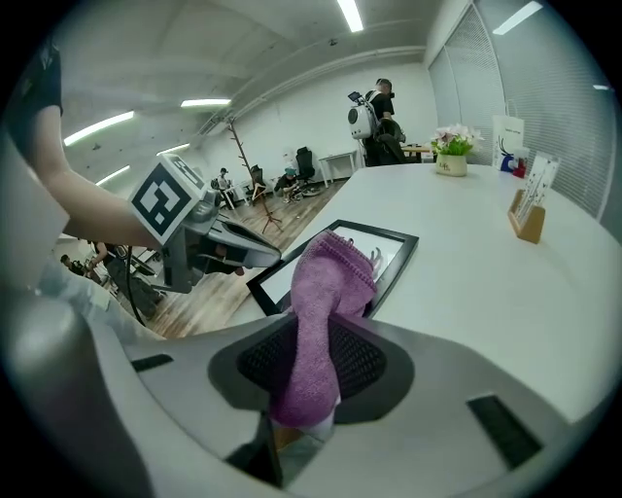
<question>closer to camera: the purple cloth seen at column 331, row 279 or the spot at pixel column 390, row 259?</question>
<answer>The purple cloth seen at column 331, row 279.</answer>
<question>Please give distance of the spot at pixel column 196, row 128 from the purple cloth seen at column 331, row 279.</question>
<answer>~676.9cm.</answer>
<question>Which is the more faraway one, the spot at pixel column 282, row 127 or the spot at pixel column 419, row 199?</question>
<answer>The spot at pixel column 282, row 127.</answer>
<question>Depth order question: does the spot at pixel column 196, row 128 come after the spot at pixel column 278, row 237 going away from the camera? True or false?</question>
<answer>True.</answer>
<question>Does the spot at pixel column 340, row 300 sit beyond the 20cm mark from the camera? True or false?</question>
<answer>False.</answer>
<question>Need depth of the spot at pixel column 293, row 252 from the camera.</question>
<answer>~23.7cm.</answer>
